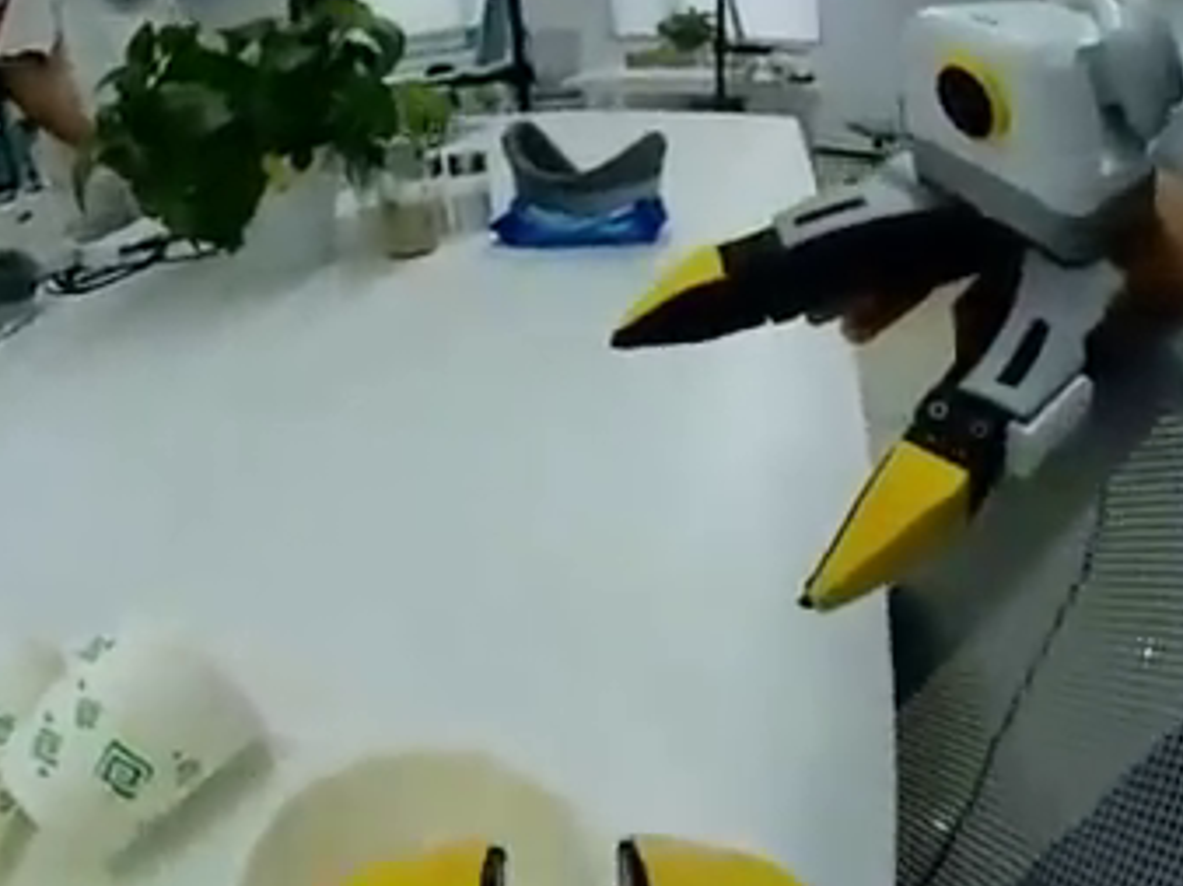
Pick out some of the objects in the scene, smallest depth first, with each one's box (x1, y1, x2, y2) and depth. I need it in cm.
- white paper cup: [0, 623, 262, 854]; 20.1 cm
- green potted plant: [94, 0, 406, 252]; 55.3 cm
- green potted plant: [378, 84, 455, 259]; 72.2 cm
- green potted plant: [658, 11, 718, 60]; 355.5 cm

